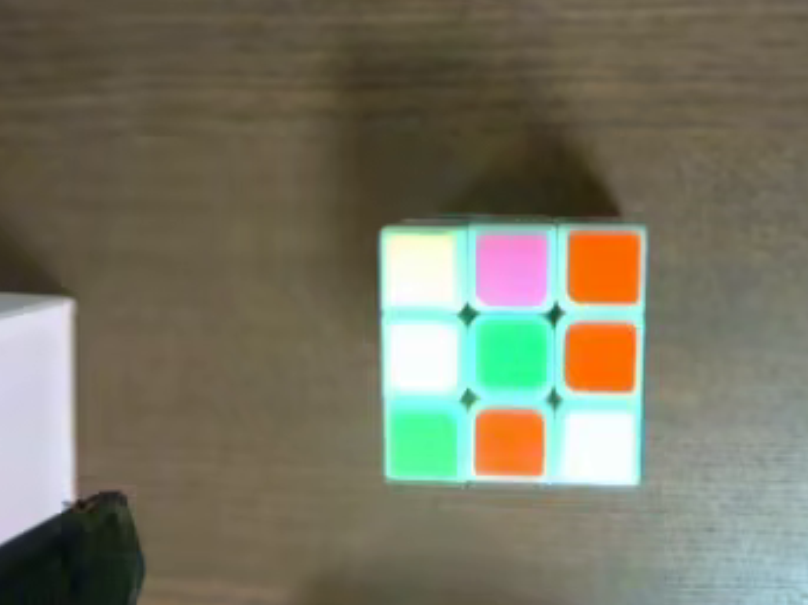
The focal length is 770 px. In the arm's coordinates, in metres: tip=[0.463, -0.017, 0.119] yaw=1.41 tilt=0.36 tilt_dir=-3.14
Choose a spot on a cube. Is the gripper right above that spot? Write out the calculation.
Cube: at (510, 293)
Going straight down, the gripper lands at: (527, 396)
Offset right in the picture ~ -0.005 m
Offset up in the picture ~ 0.022 m
Picture right, in the arm's axes = (cos(yaw), sin(yaw)) = (cos(1.41), sin(1.41)) = (0.160, 0.987)
Picture up, in the arm's axes = (-sin(yaw), cos(yaw)) = (-0.987, 0.160)
Move = offset right * picture right + offset up * picture up = -0.005 * (0.160, 0.987) + 0.022 * (-0.987, 0.160) = (-0.023, -0.001) m
Target = tip + move = (0.463, -0.017) + (-0.023, -0.001) = (0.440, -0.018) m
Length of the move = sqrt((-0.023)**2 + (-0.001)**2) = 0.023 m
Lined up (within 0.02 m)? 0.023 >= 0.02, so no
